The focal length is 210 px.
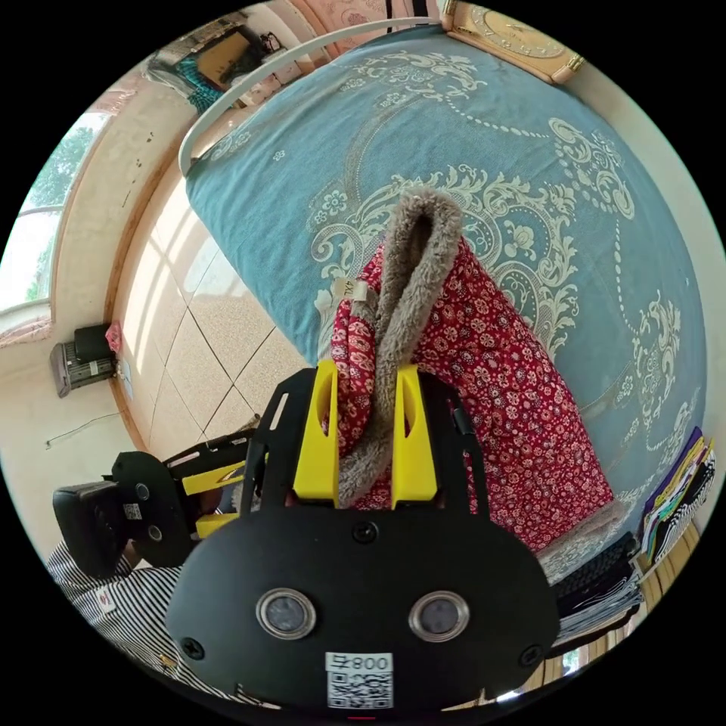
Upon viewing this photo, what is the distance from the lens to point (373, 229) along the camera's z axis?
0.745 ft

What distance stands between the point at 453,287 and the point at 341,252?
0.152m

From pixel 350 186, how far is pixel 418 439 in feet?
1.004

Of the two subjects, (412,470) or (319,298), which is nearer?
(412,470)

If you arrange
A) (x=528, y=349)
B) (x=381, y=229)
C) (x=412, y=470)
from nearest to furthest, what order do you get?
(x=412, y=470), (x=528, y=349), (x=381, y=229)

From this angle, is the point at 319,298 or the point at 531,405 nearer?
the point at 531,405

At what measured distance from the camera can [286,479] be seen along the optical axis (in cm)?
6.2

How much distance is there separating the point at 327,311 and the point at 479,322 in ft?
0.587

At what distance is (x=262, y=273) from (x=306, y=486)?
30.7 cm

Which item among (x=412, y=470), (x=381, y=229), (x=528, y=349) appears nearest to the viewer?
(x=412, y=470)

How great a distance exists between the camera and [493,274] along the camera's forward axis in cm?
20.7

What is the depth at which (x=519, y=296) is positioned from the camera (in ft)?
0.672

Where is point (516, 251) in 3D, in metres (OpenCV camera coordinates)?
(0.184, -0.144, 0.192)

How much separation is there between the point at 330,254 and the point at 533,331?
27.1cm

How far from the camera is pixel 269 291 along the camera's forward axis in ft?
0.909

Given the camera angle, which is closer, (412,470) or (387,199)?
(412,470)

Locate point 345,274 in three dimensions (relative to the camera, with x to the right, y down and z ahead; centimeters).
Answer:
(-2.2, -11.8, 24.7)

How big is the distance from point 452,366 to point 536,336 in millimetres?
143

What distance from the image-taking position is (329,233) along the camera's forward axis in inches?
9.42

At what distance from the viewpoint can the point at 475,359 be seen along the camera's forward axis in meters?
0.174

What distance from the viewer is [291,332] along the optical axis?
282 mm

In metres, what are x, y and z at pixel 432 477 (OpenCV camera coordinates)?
(0.023, 0.036, 0.064)

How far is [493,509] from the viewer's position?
191 mm
